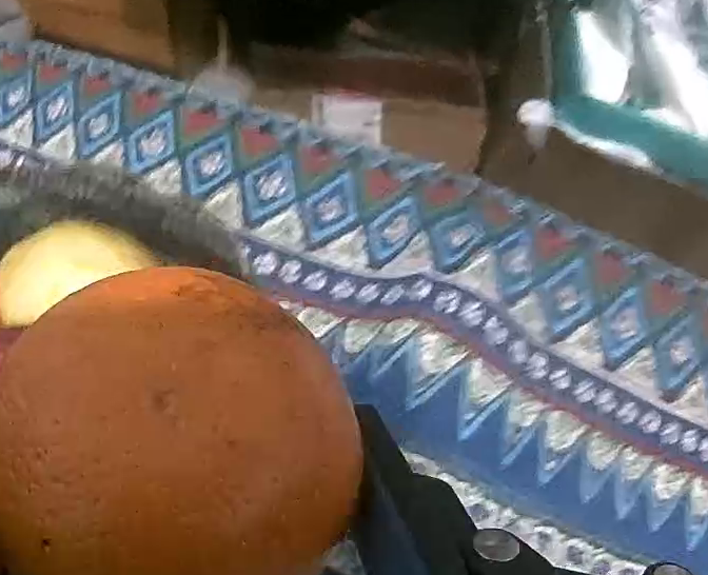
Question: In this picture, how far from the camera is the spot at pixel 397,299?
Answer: approx. 29.5 cm

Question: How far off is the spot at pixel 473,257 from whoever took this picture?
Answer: approx. 30.0 cm

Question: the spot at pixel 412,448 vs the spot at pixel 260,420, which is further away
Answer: the spot at pixel 412,448

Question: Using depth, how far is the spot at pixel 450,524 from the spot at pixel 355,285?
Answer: approx. 22.6 cm

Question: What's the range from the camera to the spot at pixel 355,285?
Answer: approx. 31.1 cm

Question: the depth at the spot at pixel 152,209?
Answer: approx. 28.1 cm

